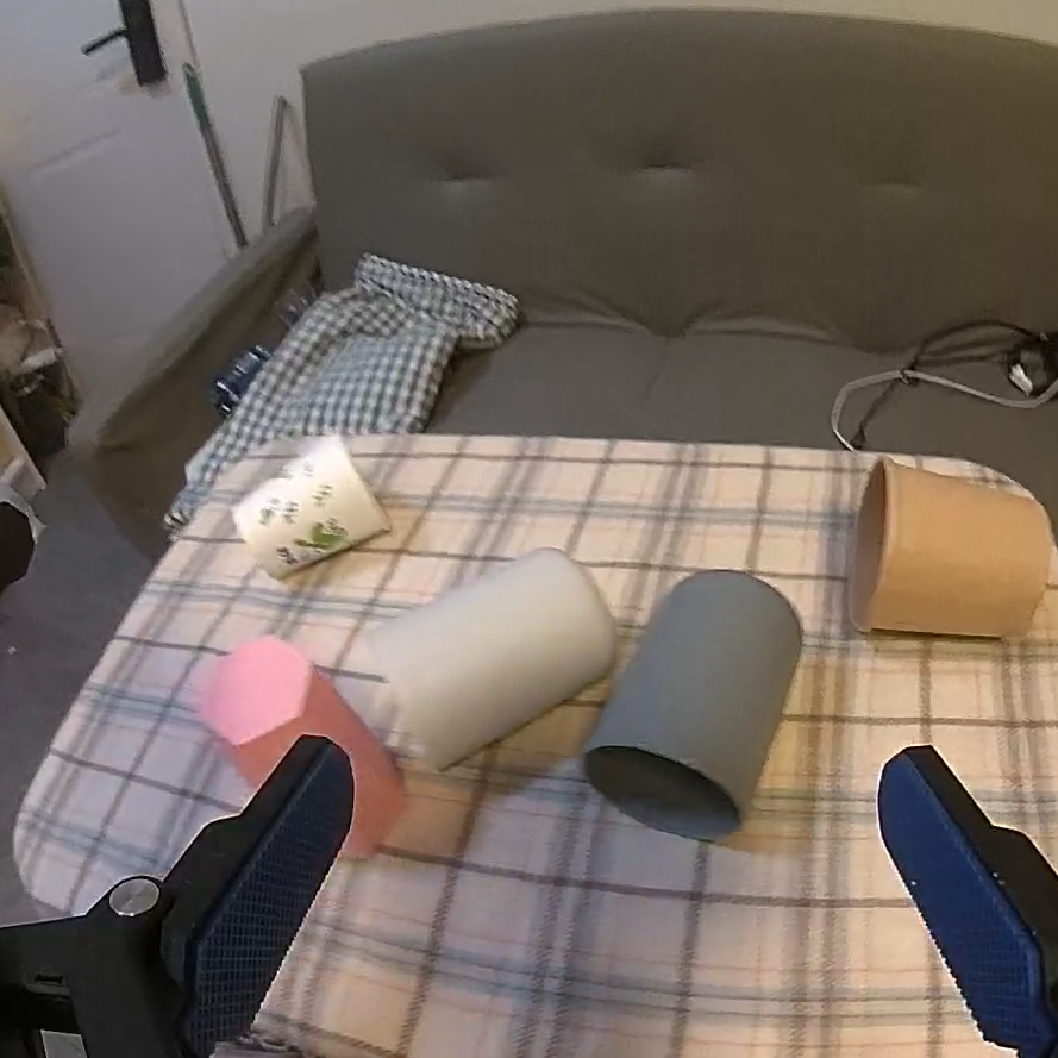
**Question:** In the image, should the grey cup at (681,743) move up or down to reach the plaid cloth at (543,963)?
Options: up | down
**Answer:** down

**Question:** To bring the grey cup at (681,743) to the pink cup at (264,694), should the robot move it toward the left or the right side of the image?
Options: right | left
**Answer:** left

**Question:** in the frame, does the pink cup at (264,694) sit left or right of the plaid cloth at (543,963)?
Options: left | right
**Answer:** left

